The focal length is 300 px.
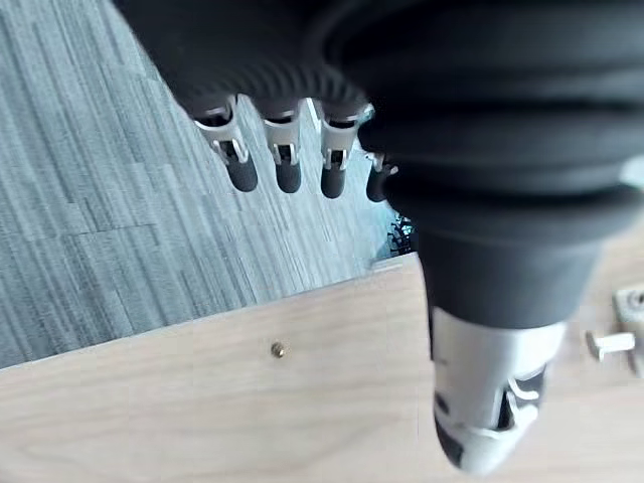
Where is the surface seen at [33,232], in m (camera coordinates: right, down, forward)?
(-0.574, -0.032, 0.586)

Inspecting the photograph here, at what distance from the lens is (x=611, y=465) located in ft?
0.358

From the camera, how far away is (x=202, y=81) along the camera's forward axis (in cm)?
7.1

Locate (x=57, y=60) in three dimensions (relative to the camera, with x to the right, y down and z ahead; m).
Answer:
(-0.664, -0.460, 0.733)

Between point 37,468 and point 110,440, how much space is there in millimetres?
87

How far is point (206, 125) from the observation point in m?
0.125

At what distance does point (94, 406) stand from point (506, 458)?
0.236 metres

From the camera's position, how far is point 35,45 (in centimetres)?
69.2

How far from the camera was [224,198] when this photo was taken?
1.107 metres

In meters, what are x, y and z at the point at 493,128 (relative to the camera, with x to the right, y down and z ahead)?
(0.021, -0.015, 0.038)

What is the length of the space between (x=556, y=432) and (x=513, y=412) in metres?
0.082

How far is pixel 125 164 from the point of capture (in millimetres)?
810

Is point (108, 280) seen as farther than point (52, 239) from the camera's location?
Yes

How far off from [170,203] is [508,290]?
99.4 centimetres

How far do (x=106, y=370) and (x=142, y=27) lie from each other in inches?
8.21

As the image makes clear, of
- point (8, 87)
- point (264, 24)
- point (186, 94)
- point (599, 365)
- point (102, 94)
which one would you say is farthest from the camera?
point (102, 94)

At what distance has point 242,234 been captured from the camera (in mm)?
1133

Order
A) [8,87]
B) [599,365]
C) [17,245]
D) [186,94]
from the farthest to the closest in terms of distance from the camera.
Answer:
[8,87]
[17,245]
[599,365]
[186,94]

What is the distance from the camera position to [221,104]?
0.334ft

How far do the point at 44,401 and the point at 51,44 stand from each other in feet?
3.044

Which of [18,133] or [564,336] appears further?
[18,133]

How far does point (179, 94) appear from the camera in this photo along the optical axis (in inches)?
3.30

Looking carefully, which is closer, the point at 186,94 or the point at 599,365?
the point at 186,94
